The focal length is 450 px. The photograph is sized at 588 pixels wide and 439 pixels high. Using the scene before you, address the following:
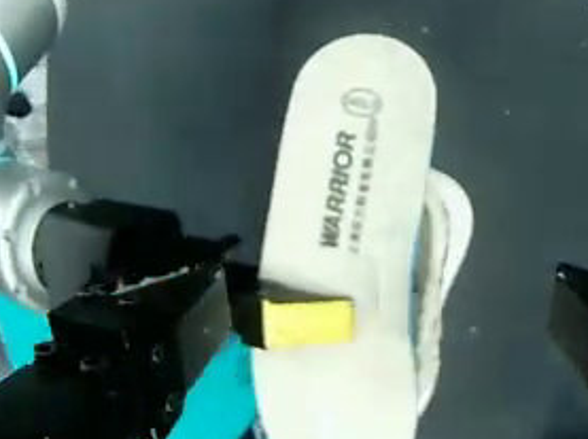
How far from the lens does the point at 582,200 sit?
0.271 meters

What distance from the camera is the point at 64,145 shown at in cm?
58.7

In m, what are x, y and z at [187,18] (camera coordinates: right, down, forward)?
(-0.113, -0.193, 0.408)

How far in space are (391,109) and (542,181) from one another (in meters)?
0.172

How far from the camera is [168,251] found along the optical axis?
239mm

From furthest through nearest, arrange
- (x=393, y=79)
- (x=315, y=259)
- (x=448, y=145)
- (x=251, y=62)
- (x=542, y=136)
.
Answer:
(x=251, y=62)
(x=448, y=145)
(x=542, y=136)
(x=315, y=259)
(x=393, y=79)

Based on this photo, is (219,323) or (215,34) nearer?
(219,323)

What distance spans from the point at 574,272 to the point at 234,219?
0.371m

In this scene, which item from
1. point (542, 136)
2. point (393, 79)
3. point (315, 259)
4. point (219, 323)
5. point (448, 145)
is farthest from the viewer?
point (448, 145)

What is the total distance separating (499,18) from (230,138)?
0.854ft

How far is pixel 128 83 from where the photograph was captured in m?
0.479

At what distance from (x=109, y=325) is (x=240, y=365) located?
16.20 inches

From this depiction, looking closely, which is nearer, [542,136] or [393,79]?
[393,79]

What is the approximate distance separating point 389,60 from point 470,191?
0.171 m

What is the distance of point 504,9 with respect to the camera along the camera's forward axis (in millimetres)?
261

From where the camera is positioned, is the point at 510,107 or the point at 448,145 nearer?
the point at 510,107

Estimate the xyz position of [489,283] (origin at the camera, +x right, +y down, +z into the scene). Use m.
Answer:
(0.148, 0.055, 0.327)

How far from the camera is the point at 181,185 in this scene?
0.468 metres

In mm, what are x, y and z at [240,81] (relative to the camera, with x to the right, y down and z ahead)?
(-50, -122, 392)

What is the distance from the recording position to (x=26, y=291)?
0.819 ft

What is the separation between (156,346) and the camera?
8.1cm

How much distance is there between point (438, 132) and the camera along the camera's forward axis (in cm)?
31.3

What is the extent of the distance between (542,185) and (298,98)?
0.655ft
